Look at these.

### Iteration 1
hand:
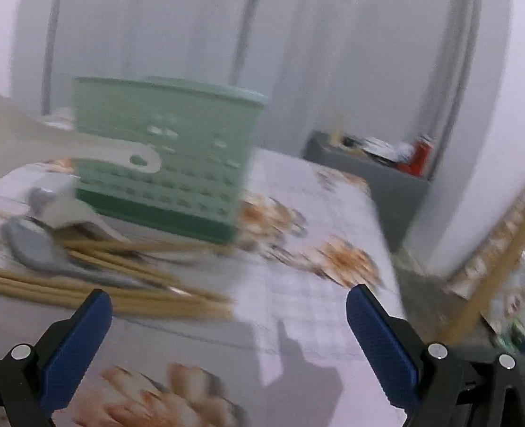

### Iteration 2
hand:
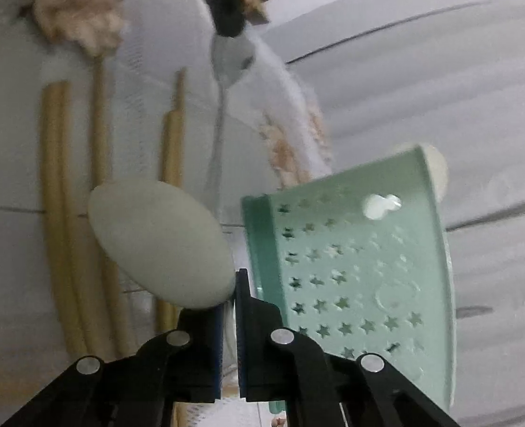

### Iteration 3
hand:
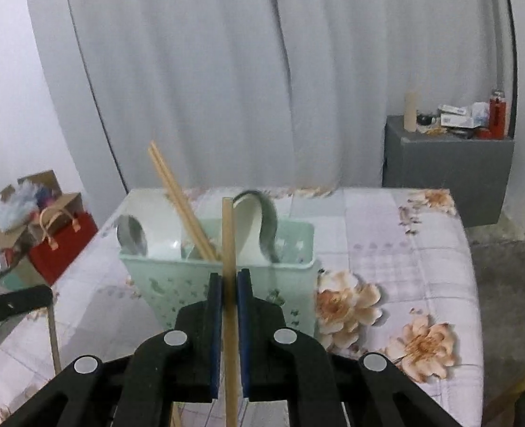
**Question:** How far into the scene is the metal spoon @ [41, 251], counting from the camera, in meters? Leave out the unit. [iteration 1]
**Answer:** 0.183

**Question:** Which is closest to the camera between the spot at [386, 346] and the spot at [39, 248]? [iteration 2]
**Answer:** spot at [39, 248]

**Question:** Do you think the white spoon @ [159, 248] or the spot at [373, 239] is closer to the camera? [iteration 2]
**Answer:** white spoon @ [159, 248]

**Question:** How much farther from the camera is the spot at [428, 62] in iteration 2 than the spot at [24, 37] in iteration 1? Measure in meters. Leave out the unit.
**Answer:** 0.300

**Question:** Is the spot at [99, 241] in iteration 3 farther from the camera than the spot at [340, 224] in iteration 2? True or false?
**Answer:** True

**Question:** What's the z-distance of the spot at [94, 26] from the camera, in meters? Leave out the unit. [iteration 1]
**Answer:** 0.999

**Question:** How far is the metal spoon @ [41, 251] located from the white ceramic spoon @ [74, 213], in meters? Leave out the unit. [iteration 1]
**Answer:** 0.053

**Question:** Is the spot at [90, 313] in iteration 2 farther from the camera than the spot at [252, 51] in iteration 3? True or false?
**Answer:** False

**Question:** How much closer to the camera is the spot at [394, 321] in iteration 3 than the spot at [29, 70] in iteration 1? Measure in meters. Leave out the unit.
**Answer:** 0.589

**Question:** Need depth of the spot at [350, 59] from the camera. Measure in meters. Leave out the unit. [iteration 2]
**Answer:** 1.225

